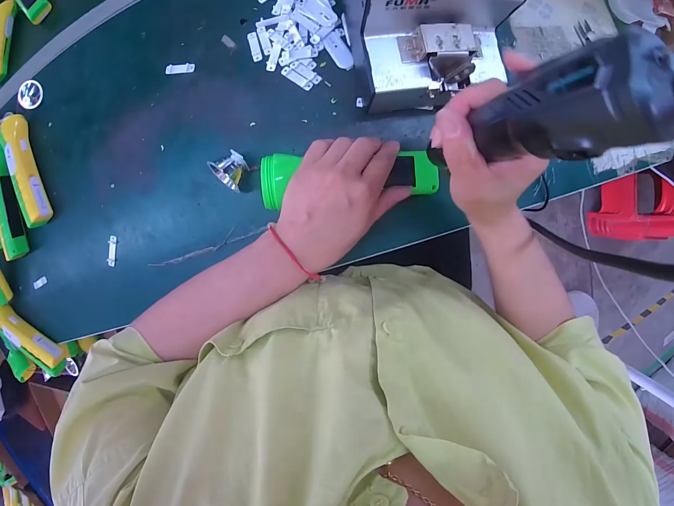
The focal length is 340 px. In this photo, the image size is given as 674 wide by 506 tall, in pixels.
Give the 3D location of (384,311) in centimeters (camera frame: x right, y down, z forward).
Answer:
(3.5, 4.4, 24.6)

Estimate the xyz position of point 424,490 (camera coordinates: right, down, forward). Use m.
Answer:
(0.046, 0.134, 0.149)

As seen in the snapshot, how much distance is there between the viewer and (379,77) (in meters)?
0.237

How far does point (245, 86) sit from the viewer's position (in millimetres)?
308

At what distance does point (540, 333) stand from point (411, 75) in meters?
0.256

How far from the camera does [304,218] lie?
25.9 cm

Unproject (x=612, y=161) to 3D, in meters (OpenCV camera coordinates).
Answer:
(0.359, -0.118, 0.319)

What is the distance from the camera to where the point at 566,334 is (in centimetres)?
25.5

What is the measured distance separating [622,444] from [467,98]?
26.3 centimetres

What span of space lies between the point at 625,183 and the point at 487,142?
1197 millimetres

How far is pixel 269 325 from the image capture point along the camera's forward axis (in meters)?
0.233

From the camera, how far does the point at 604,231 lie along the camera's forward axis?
3.192ft

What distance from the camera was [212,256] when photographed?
1.122 feet

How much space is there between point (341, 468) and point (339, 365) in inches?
2.66

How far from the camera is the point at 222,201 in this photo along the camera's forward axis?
0.330 meters

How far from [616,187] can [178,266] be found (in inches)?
52.91

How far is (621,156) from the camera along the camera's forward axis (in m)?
0.318
